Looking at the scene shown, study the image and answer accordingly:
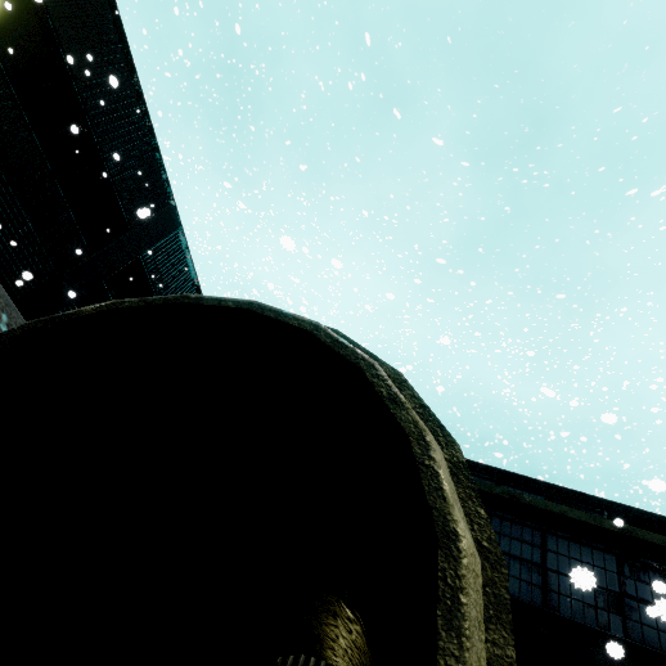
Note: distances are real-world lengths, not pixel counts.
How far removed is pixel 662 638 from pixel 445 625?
29.5 feet

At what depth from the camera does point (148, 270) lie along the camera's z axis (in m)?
16.3

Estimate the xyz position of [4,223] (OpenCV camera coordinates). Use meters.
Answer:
(-8.87, -2.98, 11.08)

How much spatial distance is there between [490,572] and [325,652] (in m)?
4.93

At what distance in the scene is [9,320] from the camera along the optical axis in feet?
6.95

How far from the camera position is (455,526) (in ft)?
3.01

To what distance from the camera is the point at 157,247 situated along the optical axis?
16.5 meters

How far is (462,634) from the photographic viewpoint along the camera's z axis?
76cm

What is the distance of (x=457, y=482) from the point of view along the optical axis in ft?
3.66

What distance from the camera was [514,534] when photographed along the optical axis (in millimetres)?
8011

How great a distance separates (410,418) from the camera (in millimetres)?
1147

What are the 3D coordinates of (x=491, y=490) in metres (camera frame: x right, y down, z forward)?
(3.25, 3.22, 8.42)

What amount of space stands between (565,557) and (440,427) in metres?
8.50

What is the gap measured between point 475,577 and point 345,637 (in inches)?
141

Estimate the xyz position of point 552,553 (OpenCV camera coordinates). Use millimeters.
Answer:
(4122, 4140, 7724)

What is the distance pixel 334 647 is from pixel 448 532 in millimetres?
4456

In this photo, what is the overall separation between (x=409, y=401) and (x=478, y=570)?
1.71ft

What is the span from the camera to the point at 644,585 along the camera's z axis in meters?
7.26
